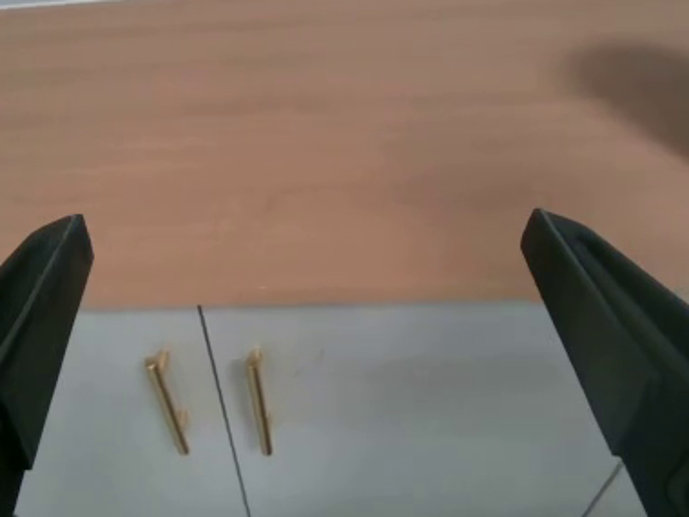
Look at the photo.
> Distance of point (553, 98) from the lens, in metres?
0.601 m
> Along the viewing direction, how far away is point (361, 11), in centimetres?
77.0 cm
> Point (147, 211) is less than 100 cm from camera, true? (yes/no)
yes
